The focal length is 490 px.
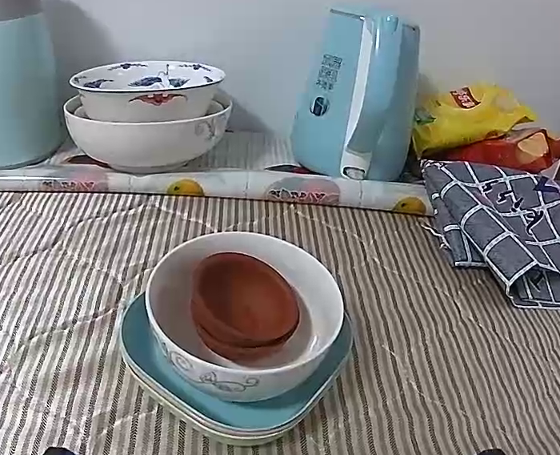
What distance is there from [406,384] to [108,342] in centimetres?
23.0

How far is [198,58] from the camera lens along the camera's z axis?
0.635 meters

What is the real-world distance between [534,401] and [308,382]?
0.687ft

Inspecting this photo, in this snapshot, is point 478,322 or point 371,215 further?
point 371,215

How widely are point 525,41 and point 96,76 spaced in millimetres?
608

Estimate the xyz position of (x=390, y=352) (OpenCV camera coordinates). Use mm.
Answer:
(89, 98, 377)

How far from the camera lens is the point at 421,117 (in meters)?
0.621

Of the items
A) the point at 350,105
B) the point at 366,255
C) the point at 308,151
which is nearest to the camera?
the point at 366,255

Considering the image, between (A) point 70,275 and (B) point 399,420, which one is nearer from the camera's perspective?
(B) point 399,420

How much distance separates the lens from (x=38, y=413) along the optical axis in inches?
11.22

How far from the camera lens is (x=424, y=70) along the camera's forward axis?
672 mm

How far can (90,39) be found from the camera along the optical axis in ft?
1.958

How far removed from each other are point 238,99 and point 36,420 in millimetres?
509

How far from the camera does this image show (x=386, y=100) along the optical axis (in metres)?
0.469

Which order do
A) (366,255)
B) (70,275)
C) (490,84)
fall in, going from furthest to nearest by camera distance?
(490,84) > (366,255) > (70,275)

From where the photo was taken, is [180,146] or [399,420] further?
[180,146]

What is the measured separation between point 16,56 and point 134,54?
175 millimetres

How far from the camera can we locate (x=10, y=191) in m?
0.496

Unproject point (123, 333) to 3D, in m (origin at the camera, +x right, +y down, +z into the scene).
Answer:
(-0.102, 0.067, 0.303)

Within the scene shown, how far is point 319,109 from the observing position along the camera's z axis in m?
0.554

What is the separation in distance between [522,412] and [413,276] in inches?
6.69

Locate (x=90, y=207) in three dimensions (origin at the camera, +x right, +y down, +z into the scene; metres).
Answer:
(-0.197, -0.025, 0.489)

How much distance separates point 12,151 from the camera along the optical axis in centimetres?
52.5
